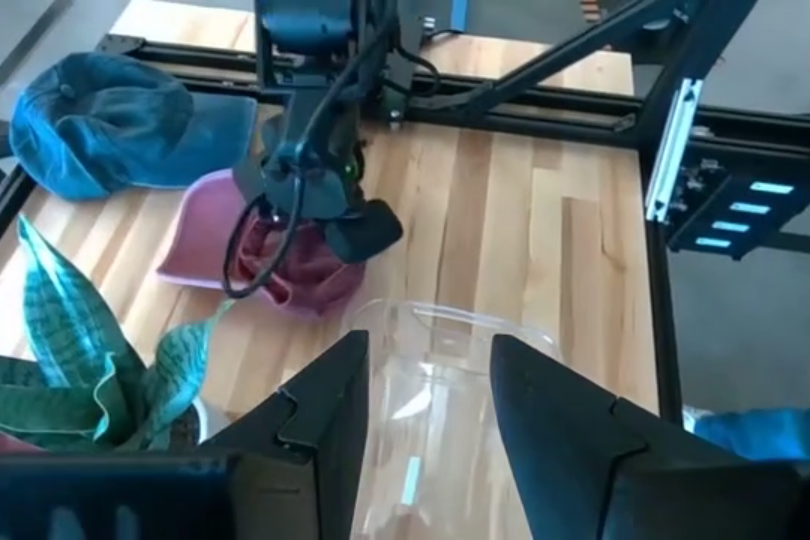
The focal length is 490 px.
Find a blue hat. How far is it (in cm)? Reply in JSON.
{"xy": [114, 132], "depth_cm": 53.3}
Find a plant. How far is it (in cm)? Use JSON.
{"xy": [81, 399], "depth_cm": 31.2}
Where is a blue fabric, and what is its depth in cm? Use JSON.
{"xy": [780, 434], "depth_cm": 95.0}
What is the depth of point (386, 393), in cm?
46.7
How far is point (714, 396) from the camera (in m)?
1.324
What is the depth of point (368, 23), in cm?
34.1
